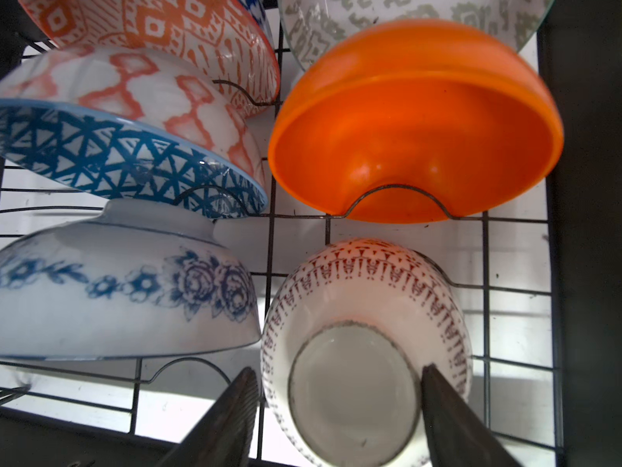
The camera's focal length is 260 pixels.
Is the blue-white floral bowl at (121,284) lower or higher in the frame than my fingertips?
higher
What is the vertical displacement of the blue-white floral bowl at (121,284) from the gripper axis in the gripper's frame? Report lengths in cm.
up 3.3
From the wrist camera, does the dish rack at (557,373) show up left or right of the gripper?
right
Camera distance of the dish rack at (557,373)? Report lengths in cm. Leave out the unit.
15.2
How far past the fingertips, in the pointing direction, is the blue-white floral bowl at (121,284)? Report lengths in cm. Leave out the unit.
1.0
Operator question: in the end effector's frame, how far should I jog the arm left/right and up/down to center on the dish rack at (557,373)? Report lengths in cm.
right 12.8, down 5.1
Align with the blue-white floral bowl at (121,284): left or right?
left
